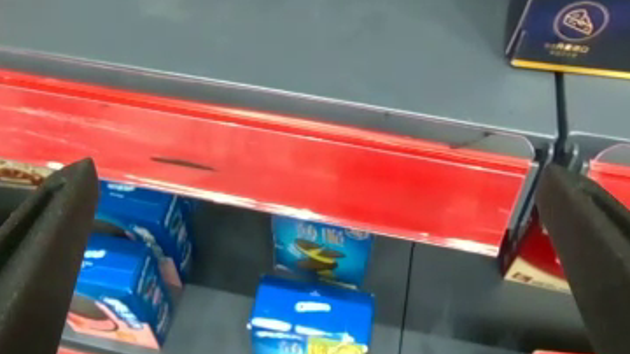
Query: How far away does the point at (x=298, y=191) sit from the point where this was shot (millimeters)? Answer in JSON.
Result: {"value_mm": 224}
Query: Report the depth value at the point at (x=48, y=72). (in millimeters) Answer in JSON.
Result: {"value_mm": 224}
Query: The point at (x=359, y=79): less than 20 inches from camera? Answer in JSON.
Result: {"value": true}
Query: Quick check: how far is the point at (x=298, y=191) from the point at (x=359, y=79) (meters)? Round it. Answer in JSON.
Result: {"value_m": 0.05}
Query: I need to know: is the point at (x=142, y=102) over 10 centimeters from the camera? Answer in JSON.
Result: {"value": true}
